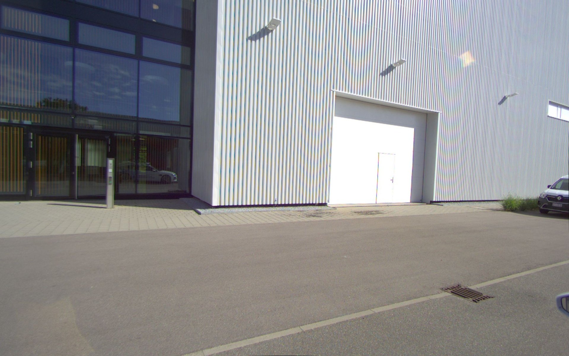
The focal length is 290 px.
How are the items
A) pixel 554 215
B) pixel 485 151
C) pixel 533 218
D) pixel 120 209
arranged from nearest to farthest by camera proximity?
1. pixel 120 209
2. pixel 533 218
3. pixel 554 215
4. pixel 485 151

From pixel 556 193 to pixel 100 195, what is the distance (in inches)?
729

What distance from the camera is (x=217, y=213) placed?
8594mm

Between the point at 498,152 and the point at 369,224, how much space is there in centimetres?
1407

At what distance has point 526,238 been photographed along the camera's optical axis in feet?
24.8

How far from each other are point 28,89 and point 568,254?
52.3 ft

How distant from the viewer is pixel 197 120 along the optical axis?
37.6ft

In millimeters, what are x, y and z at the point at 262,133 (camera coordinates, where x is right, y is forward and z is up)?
(-840, 10100, 1535)

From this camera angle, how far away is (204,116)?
10284mm

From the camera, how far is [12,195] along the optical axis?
32.5ft

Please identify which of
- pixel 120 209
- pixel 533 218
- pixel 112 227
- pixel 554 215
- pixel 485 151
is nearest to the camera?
pixel 112 227

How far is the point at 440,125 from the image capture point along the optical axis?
14.6 meters

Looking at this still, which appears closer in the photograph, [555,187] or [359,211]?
[359,211]

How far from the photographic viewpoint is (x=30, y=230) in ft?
18.7

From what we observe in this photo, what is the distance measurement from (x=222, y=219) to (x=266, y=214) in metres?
1.56

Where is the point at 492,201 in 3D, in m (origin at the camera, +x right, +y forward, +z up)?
(11.18, 15.84, -1.12)

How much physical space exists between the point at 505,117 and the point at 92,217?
69.1ft

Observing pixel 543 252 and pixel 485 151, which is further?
pixel 485 151

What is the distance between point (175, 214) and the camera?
816 cm

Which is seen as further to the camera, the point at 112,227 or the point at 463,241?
the point at 463,241

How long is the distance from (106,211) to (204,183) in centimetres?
304

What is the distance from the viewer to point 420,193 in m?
15.1

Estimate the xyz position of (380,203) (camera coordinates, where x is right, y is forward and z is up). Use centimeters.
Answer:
(411, 1273, -97)
